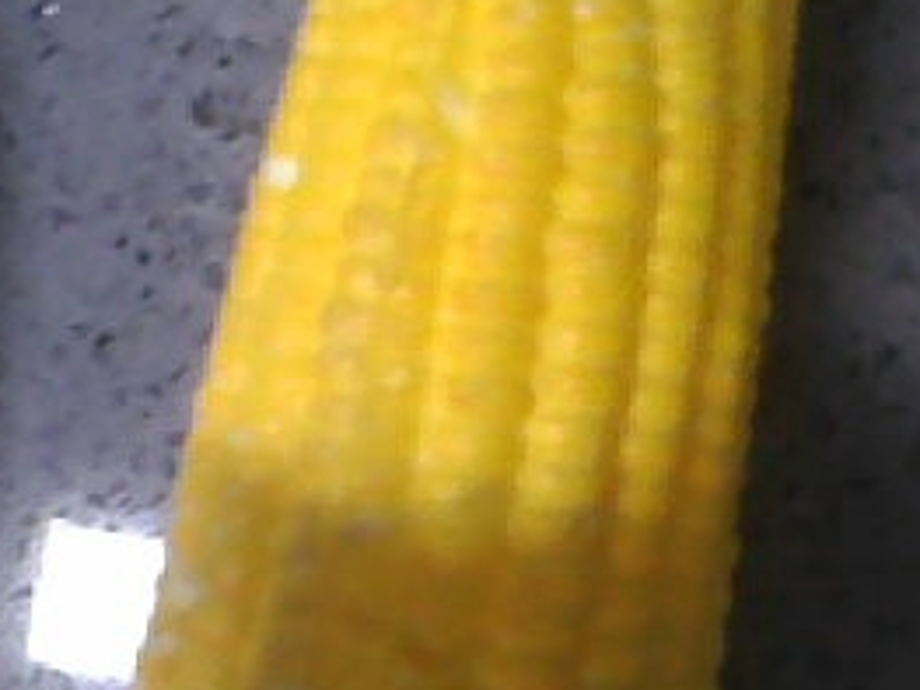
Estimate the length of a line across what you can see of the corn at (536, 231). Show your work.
Physical span ~ 4.6 cm
Endpoints: (256, 185), (767, 269)
Span in the image = sqrt((767 - 256)**2 + (269 - 185)**2) = 518 px
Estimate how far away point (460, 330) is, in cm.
13.9
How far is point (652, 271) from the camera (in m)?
0.143
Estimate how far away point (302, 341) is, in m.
0.144
